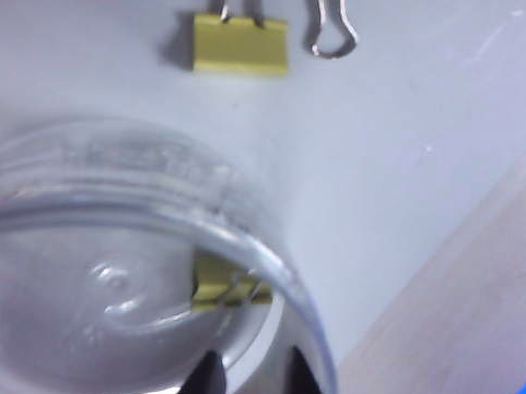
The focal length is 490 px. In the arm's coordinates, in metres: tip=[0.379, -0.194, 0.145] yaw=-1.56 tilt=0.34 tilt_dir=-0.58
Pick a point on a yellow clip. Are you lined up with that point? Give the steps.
Yellow clip: pixel (234, 45)
Where the gripper would land: (239, 254)
Gap right in the picture ≈ 0.000 m
Gap up in the picture ≈ 0.060 m
Picture right, in the arm's axes = (cos(yaw), sin(yaw)) = (cos(-1.56), sin(-1.56)) = (0.011, -1.000)
Picture up, in the arm's axes = (-sin(yaw), cos(yaw)) = (1.000, 0.011)
Move = gap right · picture right + gap up · picture up = 0.000 · (0.011, -1.000) + 0.060 · (1.000, 0.011) = (0.060, 0.001) m
Goal = tip + move = (0.379, -0.194) + (0.060, 0.001) = (0.439, -0.193) m
Length of the move = √(0.060² + 0.001²) = 0.060 m
Lined up (within 0.02 m)? 0.060 ≥ 0.02, so no
